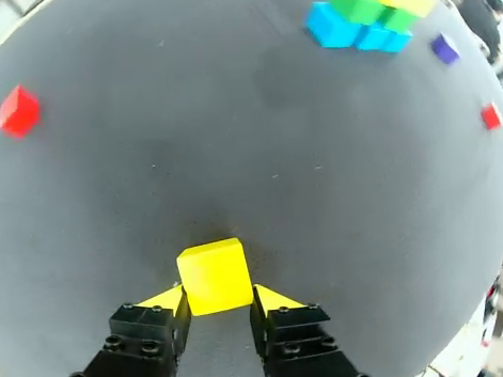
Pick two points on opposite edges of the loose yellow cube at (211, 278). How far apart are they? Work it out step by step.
Actual span ≈ 3.0 cm
Opposite edges: (182, 285), (248, 270)
Span in pixels = sqrt((248 - 182)^2 + (285 - 270)^2) = 68 px
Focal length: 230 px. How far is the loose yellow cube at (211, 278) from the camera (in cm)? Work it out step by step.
Depth = focal length * actual span / span in pixels = 230 * 3.0 / 68 = 10.1 cm
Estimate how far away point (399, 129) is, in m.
0.13
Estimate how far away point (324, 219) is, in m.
0.12
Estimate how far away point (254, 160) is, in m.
0.13
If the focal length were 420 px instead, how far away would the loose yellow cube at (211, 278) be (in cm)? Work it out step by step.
Depth = focal length * actual span / span in pixels = 420 * 3.0 / 68 = 18.5 cm
